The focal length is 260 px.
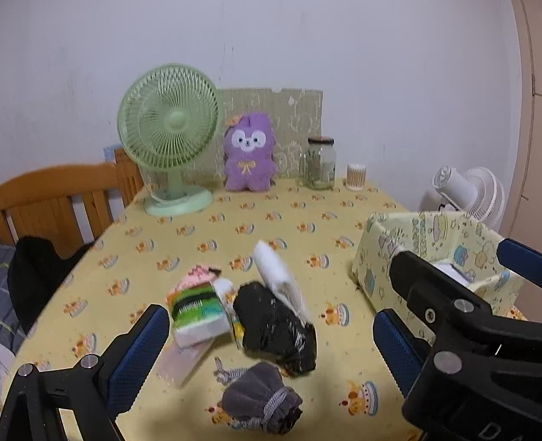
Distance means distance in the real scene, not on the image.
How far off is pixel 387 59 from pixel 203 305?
879mm

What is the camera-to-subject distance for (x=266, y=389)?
16.9 cm

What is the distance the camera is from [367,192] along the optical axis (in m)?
0.71

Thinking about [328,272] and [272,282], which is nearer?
[272,282]

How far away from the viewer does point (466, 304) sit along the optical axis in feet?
0.20

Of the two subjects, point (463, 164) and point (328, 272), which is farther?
point (463, 164)

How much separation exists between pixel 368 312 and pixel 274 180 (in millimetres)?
554

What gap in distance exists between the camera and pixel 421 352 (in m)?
0.07

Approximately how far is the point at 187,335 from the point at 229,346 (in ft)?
0.20

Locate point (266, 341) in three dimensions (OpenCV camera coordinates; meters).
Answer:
(-0.004, 0.104, 0.209)

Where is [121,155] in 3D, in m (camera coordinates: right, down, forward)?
(-0.447, -0.202, 0.676)

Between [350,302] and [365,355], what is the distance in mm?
86

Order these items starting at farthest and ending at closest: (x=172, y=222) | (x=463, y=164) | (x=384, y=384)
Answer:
(x=463, y=164) > (x=172, y=222) > (x=384, y=384)

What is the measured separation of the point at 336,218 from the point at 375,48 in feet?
1.97

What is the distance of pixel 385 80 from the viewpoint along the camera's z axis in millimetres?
707

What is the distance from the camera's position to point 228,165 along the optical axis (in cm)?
68.6

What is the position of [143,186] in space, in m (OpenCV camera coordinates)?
(-0.406, -0.112, 0.762)

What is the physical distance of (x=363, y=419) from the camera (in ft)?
0.54

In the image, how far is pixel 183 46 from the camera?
0.60m

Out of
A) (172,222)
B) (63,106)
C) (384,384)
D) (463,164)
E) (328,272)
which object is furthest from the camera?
(463,164)

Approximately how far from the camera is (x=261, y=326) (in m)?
0.21

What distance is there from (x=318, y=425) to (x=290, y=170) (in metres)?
0.72

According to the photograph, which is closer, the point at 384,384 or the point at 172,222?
the point at 384,384
